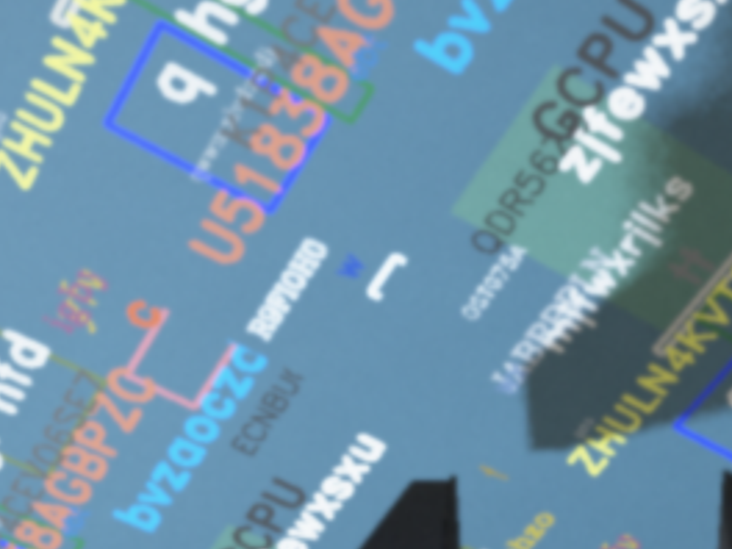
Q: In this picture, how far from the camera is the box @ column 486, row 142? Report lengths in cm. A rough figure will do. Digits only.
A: 13
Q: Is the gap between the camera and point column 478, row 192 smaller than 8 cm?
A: No.
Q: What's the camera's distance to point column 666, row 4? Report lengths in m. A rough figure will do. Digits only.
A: 0.12
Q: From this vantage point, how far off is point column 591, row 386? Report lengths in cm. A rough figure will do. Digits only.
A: 14
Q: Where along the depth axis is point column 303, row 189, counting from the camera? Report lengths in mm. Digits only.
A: 133
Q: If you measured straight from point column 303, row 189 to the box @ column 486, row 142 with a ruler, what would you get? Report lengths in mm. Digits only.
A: 21
